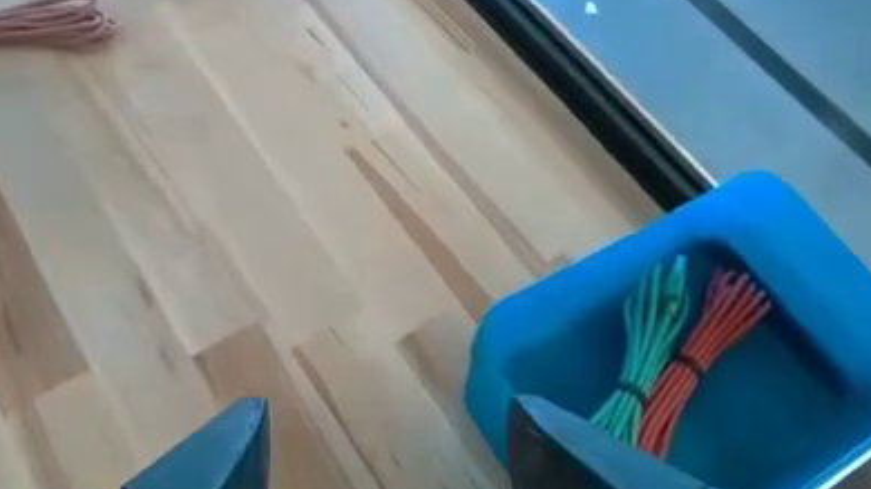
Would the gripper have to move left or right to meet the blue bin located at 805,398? right
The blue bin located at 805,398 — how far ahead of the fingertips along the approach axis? 9.1 in
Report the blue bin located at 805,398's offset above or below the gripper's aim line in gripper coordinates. 4.7 in down
